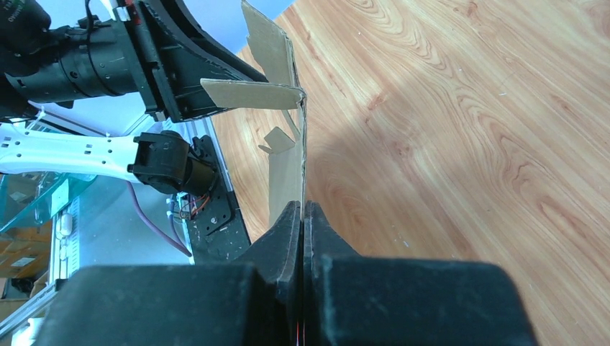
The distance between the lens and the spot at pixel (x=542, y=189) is 32.8 centimeters.
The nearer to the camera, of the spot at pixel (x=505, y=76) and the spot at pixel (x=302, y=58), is the spot at pixel (x=505, y=76).
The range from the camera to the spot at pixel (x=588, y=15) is 35.6 centimeters.
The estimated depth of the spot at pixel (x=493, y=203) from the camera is 34.6 centimeters.
